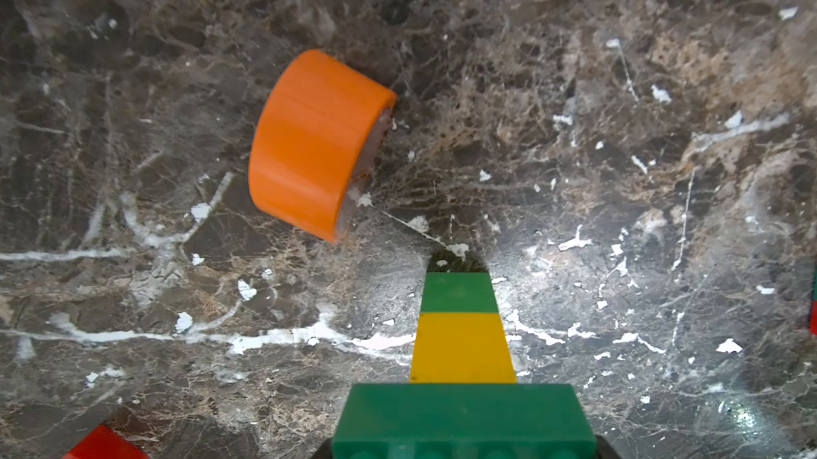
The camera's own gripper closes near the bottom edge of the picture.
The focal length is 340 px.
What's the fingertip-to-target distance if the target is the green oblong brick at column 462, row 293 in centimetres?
Looks like 6.4cm.
